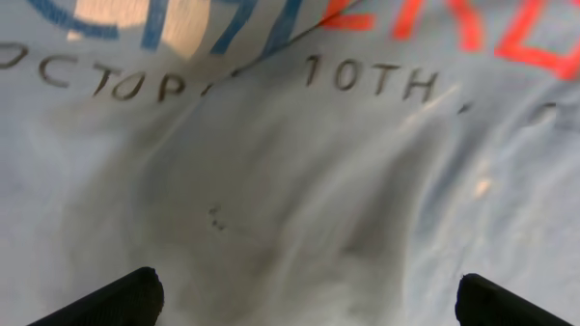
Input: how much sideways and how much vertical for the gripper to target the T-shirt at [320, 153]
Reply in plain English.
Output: 0.6 cm right and 1.5 cm up, then it's aligned.
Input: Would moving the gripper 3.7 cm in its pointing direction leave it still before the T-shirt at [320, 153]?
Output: yes
